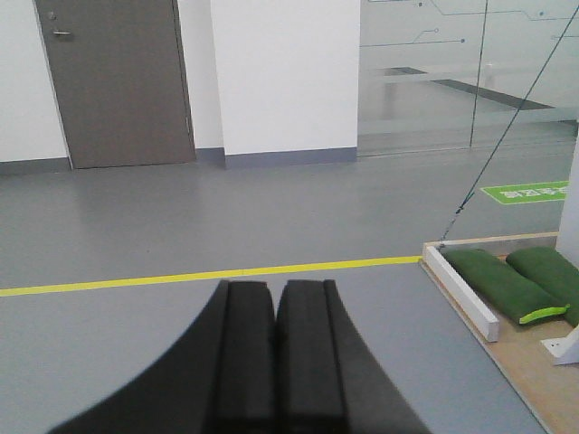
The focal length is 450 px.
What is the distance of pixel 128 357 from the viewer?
1426mm

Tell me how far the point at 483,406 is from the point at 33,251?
6.497 feet

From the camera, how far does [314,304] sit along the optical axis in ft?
0.365

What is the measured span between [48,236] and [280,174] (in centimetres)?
142.6

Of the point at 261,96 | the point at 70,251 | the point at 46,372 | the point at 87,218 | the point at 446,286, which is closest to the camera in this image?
the point at 46,372

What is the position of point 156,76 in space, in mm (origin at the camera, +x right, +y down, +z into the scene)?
(-851, -844, 3145)

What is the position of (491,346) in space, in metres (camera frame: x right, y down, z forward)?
(0.653, 0.458, 1.373)

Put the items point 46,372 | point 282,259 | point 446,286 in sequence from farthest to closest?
point 282,259 → point 446,286 → point 46,372

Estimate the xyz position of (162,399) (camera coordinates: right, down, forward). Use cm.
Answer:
(-2.0, 3.6, 8.0)

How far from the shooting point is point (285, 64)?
2.949 meters

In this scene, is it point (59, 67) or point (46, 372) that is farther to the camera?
point (59, 67)

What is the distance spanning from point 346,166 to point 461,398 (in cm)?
203.8

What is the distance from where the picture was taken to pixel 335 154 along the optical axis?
320.4 centimetres

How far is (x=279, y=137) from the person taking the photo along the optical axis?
10.257 feet

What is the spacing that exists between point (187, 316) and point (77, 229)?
109.7 centimetres

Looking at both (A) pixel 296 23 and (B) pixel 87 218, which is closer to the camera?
(B) pixel 87 218

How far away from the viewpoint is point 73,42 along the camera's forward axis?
303.0 centimetres

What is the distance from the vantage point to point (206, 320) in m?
0.105

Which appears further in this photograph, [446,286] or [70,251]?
[70,251]

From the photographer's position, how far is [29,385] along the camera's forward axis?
1337 mm

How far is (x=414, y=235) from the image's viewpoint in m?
2.106

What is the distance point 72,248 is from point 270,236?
3.120ft

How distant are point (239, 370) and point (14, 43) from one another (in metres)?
3.559
